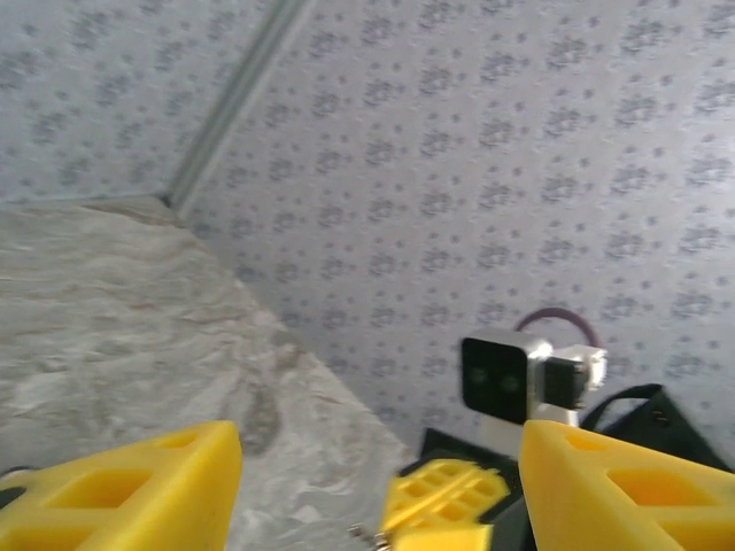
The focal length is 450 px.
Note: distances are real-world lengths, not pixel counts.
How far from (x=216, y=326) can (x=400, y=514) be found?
1.635 ft

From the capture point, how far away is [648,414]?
256mm

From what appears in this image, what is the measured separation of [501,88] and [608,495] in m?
0.640

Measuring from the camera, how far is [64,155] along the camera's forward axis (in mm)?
579

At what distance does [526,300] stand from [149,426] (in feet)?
1.674

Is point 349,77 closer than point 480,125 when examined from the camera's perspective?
No

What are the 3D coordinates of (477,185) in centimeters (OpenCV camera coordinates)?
(15.0, -13.1, 65.2)

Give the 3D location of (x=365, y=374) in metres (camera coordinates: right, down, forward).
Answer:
(-0.013, 0.169, 0.775)

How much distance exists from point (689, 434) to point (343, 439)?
1.486 feet

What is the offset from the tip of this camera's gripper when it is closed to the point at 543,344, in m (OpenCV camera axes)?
(0.083, -0.001, 0.130)

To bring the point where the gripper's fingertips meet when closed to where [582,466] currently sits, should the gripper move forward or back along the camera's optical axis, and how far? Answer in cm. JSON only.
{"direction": "back", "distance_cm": 2.3}

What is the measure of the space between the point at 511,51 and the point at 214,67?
0.433 m

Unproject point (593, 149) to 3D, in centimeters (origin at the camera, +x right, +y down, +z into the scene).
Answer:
(29.1, -16.7, 59.3)

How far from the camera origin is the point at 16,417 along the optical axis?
0.379 metres

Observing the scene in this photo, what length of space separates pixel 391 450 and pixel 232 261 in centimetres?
42.9

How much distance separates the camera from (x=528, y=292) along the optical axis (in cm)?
65.8

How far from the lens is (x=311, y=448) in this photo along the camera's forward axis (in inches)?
22.34

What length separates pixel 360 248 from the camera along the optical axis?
73.2 centimetres

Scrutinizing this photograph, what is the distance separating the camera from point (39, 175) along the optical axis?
1.869 ft

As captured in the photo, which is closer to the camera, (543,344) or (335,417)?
(543,344)

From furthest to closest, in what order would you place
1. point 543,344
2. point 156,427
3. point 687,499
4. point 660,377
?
point 660,377 > point 156,427 > point 543,344 > point 687,499

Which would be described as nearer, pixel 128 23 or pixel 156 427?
pixel 156 427

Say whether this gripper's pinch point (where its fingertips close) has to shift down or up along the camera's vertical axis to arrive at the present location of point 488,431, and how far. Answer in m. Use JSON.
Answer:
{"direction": "down", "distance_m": 0.048}

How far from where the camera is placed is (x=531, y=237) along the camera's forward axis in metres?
0.641

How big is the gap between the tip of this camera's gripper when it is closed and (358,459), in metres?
0.557

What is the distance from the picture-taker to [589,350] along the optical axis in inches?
9.30

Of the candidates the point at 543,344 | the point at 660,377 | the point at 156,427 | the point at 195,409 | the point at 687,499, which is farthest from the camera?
the point at 660,377
